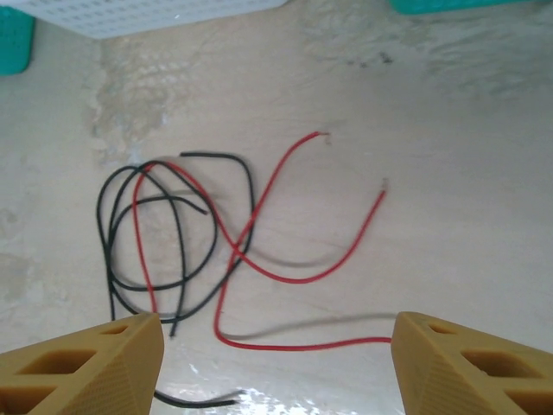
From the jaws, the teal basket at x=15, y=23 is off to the left as seen in the photo.
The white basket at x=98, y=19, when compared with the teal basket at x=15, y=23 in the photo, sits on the right.
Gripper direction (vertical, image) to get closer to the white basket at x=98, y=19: up.
